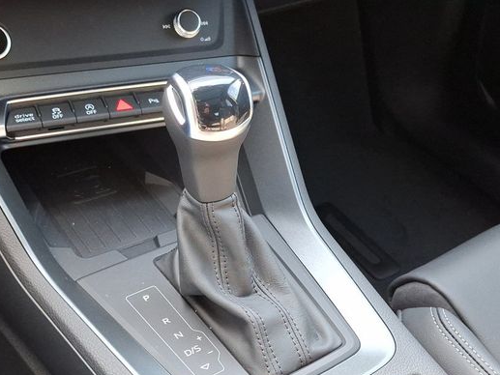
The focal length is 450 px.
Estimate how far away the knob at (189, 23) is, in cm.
51.3
